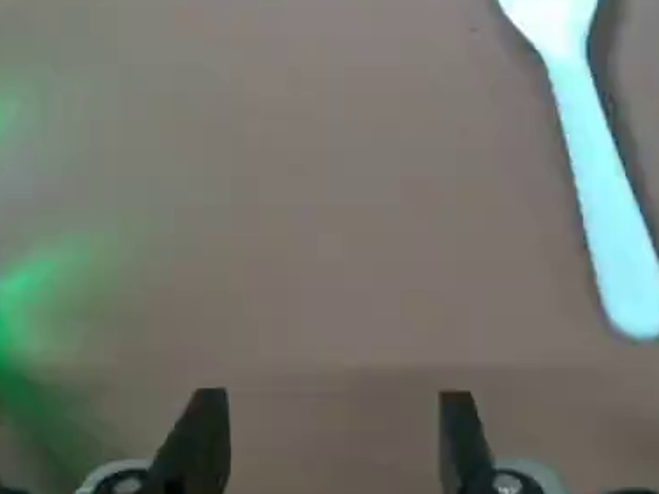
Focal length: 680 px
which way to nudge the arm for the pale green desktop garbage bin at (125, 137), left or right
The camera can't see the pale green desktop garbage bin from here.

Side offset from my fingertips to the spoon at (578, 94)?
7.2 cm right

